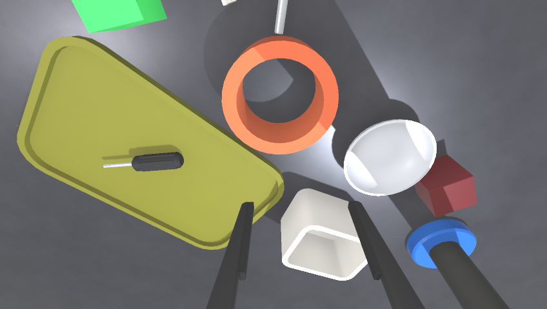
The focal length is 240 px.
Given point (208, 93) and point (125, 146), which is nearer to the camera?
point (208, 93)

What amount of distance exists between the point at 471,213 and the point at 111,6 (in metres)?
0.472

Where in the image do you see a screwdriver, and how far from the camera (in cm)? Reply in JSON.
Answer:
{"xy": [153, 162], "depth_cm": 26.7}

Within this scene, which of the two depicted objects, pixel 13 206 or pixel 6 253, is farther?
pixel 6 253

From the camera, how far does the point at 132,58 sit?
231 millimetres

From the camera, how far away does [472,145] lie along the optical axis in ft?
0.920

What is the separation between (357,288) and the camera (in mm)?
435

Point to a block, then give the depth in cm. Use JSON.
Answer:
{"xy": [446, 187], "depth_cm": 25.6}

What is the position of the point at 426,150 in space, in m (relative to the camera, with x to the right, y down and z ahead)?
(0.170, -0.004, 0.263)

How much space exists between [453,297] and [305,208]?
0.401 metres

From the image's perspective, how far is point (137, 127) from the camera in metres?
0.266

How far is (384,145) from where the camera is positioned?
0.276m

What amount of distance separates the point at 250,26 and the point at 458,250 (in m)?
0.385

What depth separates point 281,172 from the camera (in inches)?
11.86

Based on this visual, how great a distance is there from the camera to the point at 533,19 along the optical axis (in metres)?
0.214

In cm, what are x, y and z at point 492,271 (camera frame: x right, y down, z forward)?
(37.6, 20.1, 40.7)

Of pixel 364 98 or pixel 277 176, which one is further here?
pixel 277 176

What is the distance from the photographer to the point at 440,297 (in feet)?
1.471

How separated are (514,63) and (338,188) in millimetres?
218

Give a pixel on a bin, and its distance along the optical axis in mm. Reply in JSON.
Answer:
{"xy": [319, 244], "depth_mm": 343}

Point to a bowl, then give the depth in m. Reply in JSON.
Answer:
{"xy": [389, 157], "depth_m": 0.284}

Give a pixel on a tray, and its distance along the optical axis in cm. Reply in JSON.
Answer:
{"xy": [128, 121], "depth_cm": 26.2}
